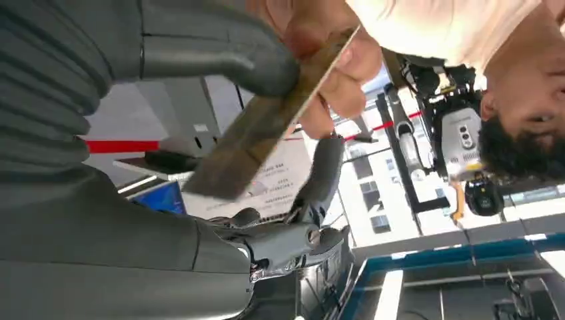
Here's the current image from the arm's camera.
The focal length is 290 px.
### What's the depth to the surface at x=467, y=191 in meters? No need to be exact.
1.8 metres

### Distance of the surface at x=544, y=19 from the lens in meters? No need to be exact.
0.5 metres

### Determine whether the surface at x=182, y=169 is positioned farther from the camera than the surface at x=541, y=303. True or false?
false

### What is the distance between the camera and the surface at x=419, y=23 in meters? No need to be exact.
0.5 metres

### Let me know the depth of the surface at x=434, y=85. Report lengths in meters. No need to be exact.
1.8 metres

